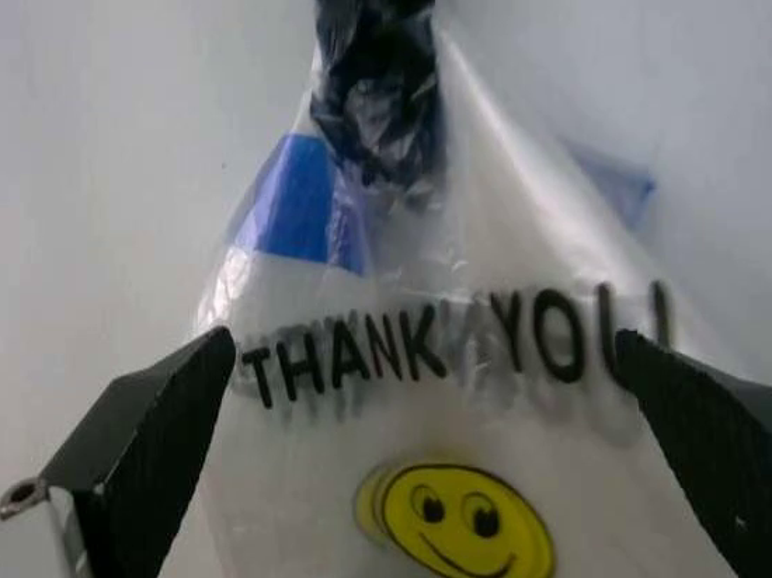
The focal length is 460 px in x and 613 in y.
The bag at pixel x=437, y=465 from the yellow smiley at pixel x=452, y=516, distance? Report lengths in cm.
roughly 2.4 cm
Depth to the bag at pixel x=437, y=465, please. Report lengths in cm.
Close to 26.1 cm.
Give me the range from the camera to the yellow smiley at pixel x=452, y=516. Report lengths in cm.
Estimated at 26.2 cm.
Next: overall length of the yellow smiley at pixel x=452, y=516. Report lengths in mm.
Maybe 111 mm.
